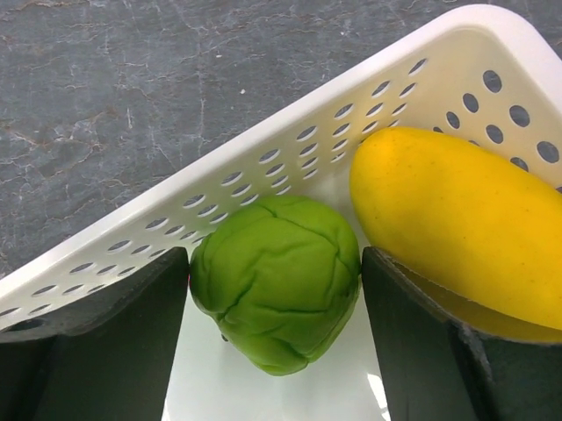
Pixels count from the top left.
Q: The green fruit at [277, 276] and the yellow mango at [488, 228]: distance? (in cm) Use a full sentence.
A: Measured in 3D, the distance from the green fruit at [277, 276] to the yellow mango at [488, 228] is 6.6 cm.
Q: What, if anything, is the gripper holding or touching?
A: The gripper appears to be holding a bumpy, rounded green object that resembles a vegetable.
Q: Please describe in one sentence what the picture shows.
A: The picture shows a white perforated basket on a dark, veined surface, with a bumpy green object between two dark gripper fingers and a smooth yellow object beside it.
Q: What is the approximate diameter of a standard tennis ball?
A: A standard tennis ball is approximately 6.7 centimetres in diameter.
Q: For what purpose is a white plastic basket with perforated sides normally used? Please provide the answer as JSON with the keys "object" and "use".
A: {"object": "white plastic basket", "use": "storing, organising or carrying small items"}
